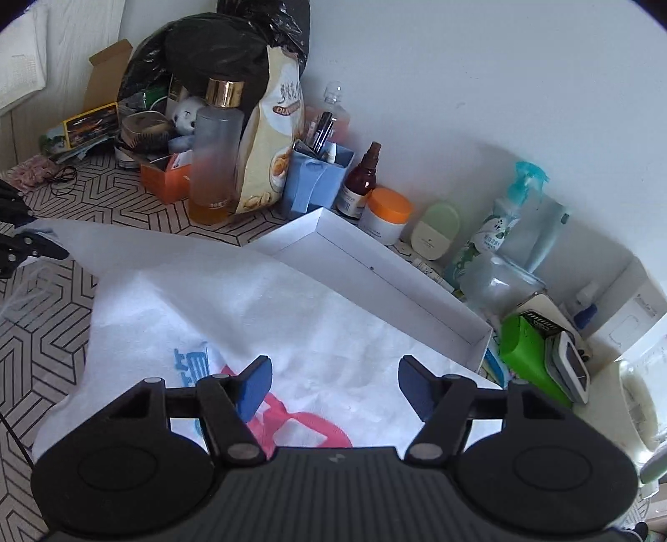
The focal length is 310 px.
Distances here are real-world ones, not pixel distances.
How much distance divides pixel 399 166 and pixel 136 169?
419mm

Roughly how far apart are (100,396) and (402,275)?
1.096 ft

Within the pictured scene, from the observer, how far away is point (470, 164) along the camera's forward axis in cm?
37.5

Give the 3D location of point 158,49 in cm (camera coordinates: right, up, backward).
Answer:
(-26.2, 35.3, -30.3)

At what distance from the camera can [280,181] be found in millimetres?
372

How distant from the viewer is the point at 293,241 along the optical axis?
0.390 meters

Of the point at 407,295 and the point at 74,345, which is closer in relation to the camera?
the point at 74,345

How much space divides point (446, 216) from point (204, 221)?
1.081 ft

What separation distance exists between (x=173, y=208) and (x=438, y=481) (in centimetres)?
42.7

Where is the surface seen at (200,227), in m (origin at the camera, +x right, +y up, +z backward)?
(-0.170, 0.076, -0.362)

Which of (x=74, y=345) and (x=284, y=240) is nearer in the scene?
(x=74, y=345)

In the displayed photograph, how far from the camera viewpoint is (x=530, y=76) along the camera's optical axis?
0.266 m

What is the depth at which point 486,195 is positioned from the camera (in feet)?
1.257

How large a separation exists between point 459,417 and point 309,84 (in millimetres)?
493

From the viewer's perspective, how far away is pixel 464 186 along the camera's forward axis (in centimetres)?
39.5

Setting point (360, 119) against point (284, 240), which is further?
point (360, 119)

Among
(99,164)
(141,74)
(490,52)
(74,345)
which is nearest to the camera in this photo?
(74,345)

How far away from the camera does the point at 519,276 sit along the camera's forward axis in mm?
353

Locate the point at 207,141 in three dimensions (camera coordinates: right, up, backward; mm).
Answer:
(-144, 166, -304)

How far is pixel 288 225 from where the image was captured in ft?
1.154

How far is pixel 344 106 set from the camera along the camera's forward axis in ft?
1.358

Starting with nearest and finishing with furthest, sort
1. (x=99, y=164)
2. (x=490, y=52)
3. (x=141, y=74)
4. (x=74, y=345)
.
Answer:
(x=74, y=345)
(x=490, y=52)
(x=141, y=74)
(x=99, y=164)

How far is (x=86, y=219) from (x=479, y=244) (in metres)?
0.528
